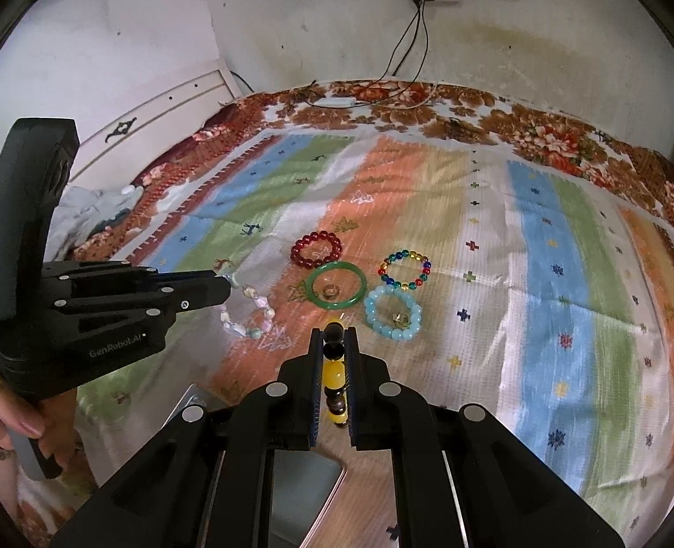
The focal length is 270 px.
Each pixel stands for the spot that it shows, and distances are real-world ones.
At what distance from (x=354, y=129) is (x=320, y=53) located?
50.2 centimetres

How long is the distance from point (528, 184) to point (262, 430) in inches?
23.97

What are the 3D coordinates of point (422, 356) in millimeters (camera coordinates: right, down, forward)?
(86, 84, 256)

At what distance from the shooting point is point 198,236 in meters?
0.43

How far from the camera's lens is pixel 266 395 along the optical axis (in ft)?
0.24

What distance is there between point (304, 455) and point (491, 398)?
7.09 inches

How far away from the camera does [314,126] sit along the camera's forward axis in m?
0.72

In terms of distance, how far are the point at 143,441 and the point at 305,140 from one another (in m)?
0.72

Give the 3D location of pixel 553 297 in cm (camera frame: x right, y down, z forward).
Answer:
(27.8, 3.1, 26.5)

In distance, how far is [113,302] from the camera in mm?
90

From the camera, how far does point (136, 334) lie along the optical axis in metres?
0.09

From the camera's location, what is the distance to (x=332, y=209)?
43.5cm

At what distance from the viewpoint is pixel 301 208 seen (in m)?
0.44

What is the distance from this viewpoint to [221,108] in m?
0.95

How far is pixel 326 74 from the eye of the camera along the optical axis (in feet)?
2.86

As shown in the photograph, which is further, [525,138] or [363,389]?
[525,138]

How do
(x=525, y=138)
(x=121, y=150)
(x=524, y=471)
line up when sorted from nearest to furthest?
(x=524, y=471)
(x=525, y=138)
(x=121, y=150)

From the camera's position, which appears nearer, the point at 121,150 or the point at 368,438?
the point at 368,438

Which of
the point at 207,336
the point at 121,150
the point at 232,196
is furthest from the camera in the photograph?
the point at 121,150

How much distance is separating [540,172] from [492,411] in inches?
21.89

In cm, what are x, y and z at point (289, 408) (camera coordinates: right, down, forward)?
(-1.4, 4.0, 7.3)

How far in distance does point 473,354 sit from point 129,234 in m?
0.68

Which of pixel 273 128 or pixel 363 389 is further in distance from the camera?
pixel 273 128
